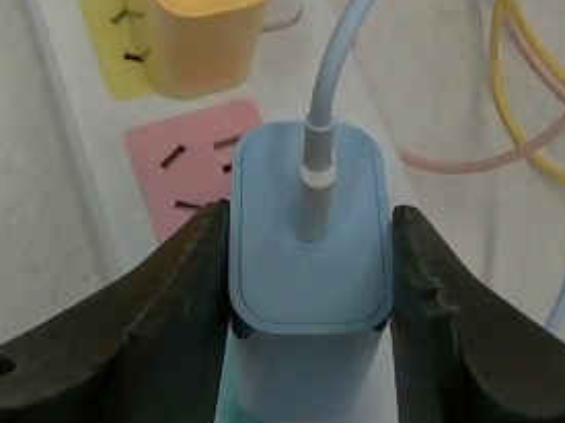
Question: Distance from camera to pixel (520,387): does it exceed 4 centimeters?
[A] Yes
[B] No
Answer: A

Question: Measure how much further back pixel (481,150) is relative to pixel (333,267).
[A] 10.9 centimeters
[B] 16.4 centimeters
Answer: A

Question: Is pixel (428,282) or is pixel (5,391) the farther one from the camera?
[A] pixel (5,391)
[B] pixel (428,282)
Answer: B

Question: depth from camera for pixel (52,399)
[A] 15.8 centimeters
[B] 10.0 centimeters
[C] 4.0 centimeters
[D] 6.4 centimeters
Answer: D

Question: How far does pixel (3,214) lie from the point of view of this shot?
[A] 22.0 centimeters
[B] 33.9 centimeters
Answer: A

